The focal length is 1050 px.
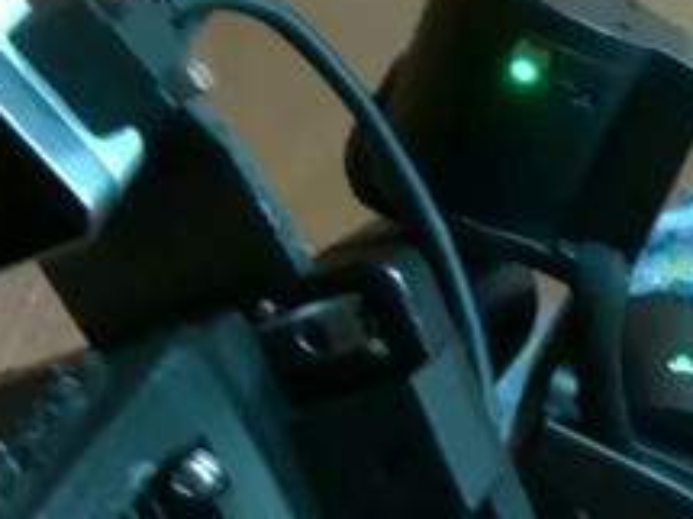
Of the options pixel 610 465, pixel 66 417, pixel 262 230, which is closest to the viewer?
pixel 66 417

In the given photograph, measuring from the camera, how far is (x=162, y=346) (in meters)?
0.17

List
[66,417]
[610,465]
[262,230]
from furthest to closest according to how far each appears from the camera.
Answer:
[610,465] → [262,230] → [66,417]

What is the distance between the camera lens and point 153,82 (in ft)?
0.59

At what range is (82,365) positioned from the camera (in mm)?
186

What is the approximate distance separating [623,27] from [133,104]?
10.6 cm

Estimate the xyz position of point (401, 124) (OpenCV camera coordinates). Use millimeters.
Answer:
(13, -30, 240)

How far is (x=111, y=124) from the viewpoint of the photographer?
182mm

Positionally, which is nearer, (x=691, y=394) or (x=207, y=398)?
(x=207, y=398)

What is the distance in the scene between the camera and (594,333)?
238 millimetres

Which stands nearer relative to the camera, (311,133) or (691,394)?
(691,394)

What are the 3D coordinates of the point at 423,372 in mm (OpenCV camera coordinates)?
(13, 19, 178)

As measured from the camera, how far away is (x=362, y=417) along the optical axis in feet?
0.59

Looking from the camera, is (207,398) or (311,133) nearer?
(207,398)

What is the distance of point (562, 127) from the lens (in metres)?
0.23

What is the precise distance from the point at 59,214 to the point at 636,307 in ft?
0.48

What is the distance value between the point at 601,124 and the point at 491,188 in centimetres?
2.8

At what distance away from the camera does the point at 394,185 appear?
23.7 centimetres

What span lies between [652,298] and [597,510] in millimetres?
62

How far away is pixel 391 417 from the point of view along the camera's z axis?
0.587ft

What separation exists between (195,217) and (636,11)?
11.2 cm

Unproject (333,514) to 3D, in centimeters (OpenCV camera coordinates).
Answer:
(-0.2, 4.4, 18.5)

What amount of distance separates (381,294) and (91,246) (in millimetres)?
55
